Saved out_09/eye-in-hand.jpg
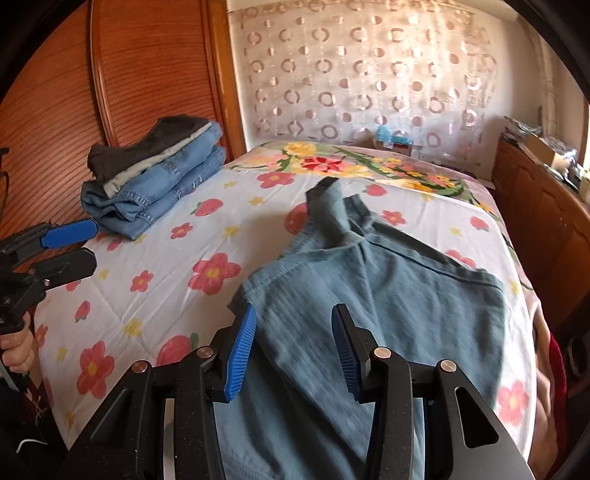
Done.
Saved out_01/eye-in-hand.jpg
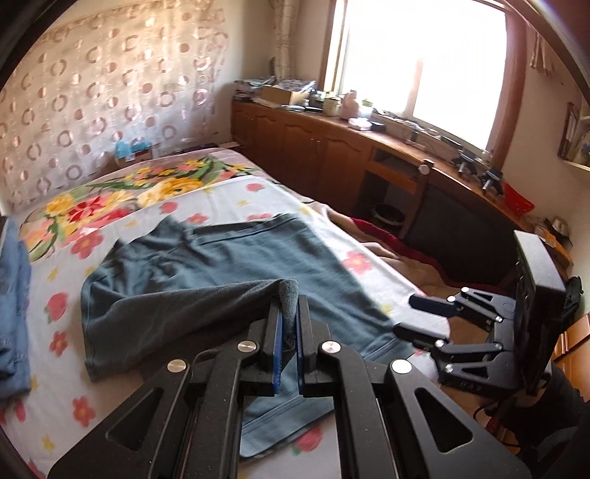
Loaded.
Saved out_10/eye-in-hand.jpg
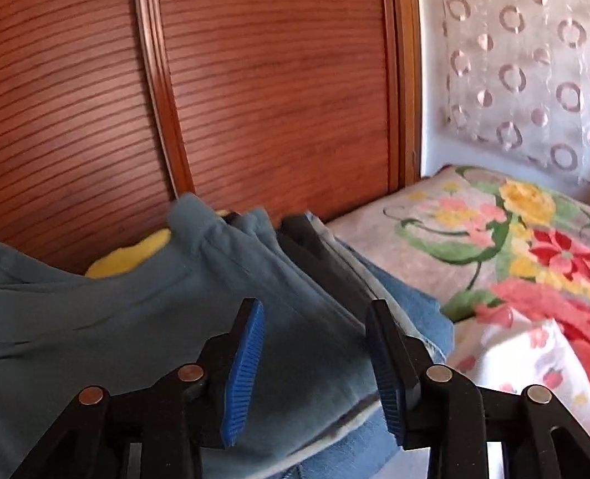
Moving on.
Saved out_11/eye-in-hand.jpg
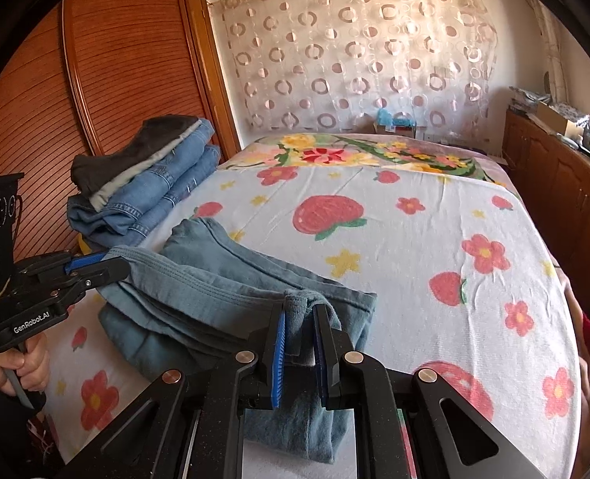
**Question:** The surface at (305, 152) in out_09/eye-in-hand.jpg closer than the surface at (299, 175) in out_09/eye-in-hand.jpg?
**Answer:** No.

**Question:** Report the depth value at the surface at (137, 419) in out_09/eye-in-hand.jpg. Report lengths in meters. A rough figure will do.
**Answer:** 0.05 m.

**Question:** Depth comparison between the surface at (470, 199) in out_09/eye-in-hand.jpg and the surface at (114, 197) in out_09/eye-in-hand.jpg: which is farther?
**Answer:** The surface at (470, 199) in out_09/eye-in-hand.jpg.

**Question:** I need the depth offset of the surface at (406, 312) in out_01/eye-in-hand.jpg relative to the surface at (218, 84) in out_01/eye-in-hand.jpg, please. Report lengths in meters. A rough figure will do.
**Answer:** -1.20 m.

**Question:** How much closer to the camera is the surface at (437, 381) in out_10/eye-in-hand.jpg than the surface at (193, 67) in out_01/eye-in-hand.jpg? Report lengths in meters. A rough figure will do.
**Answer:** 1.14 m.

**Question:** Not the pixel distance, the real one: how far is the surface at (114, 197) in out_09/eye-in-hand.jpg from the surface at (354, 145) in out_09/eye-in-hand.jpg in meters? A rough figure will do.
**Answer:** 1.75 m.

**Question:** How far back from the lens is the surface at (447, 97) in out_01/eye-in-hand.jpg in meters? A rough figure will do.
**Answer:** 0.91 m.

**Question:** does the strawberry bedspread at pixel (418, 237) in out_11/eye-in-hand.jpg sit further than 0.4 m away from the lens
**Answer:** No.

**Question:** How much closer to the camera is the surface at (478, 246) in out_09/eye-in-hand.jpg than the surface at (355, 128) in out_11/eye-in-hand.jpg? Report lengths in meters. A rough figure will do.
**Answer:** 1.45 m.

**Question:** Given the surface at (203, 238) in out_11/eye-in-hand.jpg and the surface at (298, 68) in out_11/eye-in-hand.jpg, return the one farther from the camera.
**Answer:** The surface at (298, 68) in out_11/eye-in-hand.jpg.

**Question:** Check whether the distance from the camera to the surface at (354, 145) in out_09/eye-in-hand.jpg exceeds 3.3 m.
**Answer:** No.

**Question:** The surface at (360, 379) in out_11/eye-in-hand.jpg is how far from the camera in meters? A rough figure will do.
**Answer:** 0.07 m.

